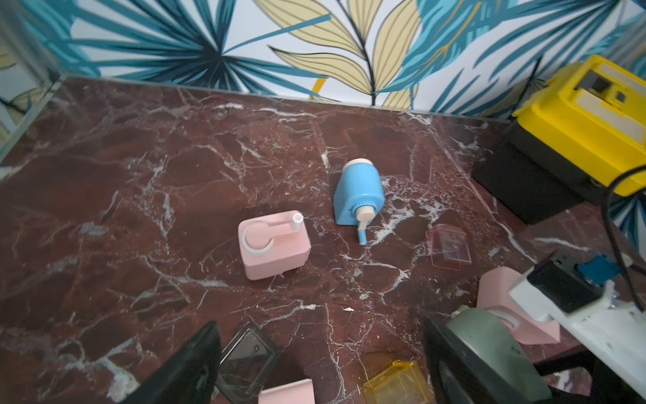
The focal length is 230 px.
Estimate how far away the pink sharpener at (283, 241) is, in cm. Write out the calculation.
Physical size ≈ 7.7 cm
Edges: (240, 252), (308, 236)
Size in the image = √((308 - 240)² + (252 - 236)²) = 70 px
Depth = focal length · physical size / size in the image = 230 · 7.7 / 70 = 25.3 cm
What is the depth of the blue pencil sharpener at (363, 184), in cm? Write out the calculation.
Physical size ≈ 9.4 cm
Edges: (350, 225), (371, 162)
Size in the image = √((371 - 350)² + (225 - 162)²) = 66 px
Depth = focal length · physical size / size in the image = 230 · 9.4 / 66 = 32.8 cm
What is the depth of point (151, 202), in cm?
32.3
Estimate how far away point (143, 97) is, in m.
0.420
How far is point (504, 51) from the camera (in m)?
0.515
